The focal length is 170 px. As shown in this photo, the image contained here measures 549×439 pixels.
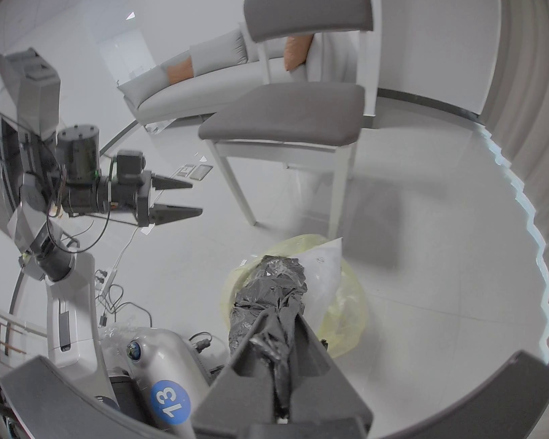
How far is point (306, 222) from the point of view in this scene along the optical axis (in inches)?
27.24

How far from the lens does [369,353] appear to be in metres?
0.388

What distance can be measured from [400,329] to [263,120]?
0.670 m

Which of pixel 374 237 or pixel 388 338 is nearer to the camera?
pixel 388 338

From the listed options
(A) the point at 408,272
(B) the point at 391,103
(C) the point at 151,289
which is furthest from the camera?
(B) the point at 391,103

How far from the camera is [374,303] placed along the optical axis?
1.531 ft

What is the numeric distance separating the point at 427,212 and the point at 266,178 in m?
0.769

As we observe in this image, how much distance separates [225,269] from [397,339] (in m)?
0.634

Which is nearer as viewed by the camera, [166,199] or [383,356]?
[383,356]

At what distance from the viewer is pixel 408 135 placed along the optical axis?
90.5cm

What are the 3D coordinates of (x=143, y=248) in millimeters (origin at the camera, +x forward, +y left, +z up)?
(789, 689, -153)

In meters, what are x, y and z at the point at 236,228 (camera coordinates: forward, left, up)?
(0.743, 0.165, -0.038)

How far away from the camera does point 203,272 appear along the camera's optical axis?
2.137 ft

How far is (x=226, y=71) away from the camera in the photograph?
1179 mm

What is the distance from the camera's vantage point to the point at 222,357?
1.507 ft

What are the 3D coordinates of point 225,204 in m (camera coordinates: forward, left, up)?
(0.840, 0.242, 0.074)

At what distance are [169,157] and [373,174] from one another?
1.502 meters

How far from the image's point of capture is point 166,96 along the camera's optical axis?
4.597 ft

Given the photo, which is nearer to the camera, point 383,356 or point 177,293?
point 383,356

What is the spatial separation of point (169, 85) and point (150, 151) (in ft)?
3.323

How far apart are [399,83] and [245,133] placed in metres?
1.761

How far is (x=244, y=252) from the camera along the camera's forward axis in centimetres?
66.6

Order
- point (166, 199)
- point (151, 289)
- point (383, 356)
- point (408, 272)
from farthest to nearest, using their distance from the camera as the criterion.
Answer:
1. point (166, 199)
2. point (151, 289)
3. point (408, 272)
4. point (383, 356)
